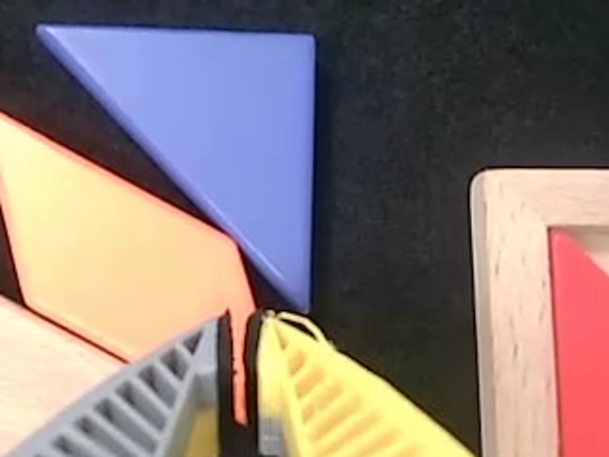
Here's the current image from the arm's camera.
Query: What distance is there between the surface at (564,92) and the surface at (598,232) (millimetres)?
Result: Somewhere around 27 mm.
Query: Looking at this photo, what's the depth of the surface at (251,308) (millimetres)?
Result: It's 140 mm away.
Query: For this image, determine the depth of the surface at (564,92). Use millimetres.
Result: 159 mm, roughly.
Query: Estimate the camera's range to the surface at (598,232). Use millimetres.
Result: The surface at (598,232) sits about 150 mm away.
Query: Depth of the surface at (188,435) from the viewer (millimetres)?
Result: That's 108 mm.
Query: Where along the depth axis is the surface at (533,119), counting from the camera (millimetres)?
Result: 158 mm from the camera.
